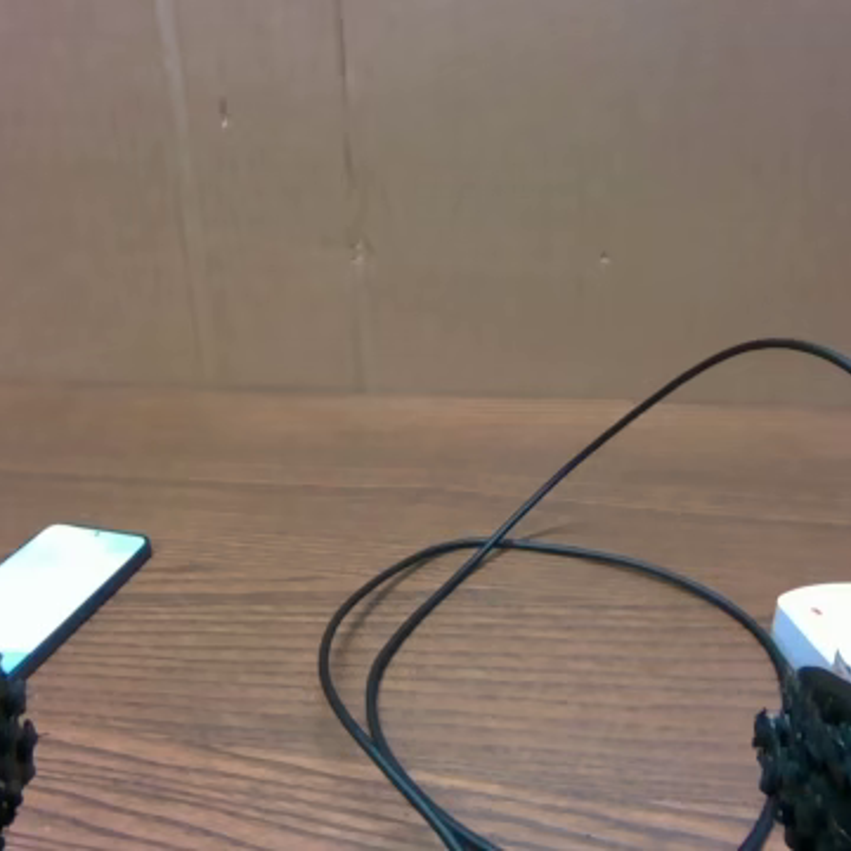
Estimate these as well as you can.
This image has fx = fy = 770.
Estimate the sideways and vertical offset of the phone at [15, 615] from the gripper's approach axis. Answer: Move 20.5 centimetres to the left and 18.4 centimetres down.
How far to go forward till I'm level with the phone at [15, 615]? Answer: That'd be 24.4 centimetres.
